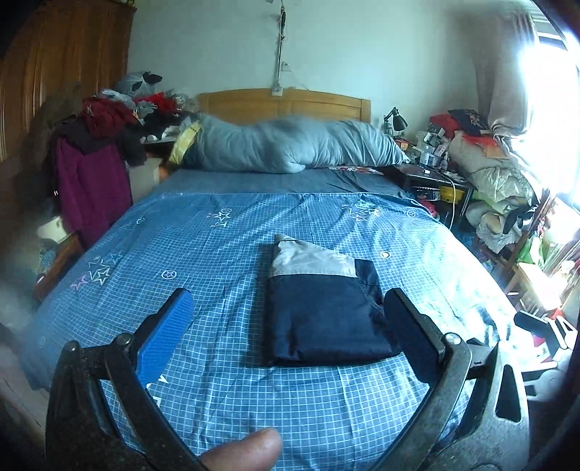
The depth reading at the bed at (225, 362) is 32 cm.
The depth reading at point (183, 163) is 115 cm.
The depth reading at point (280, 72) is 123 cm.
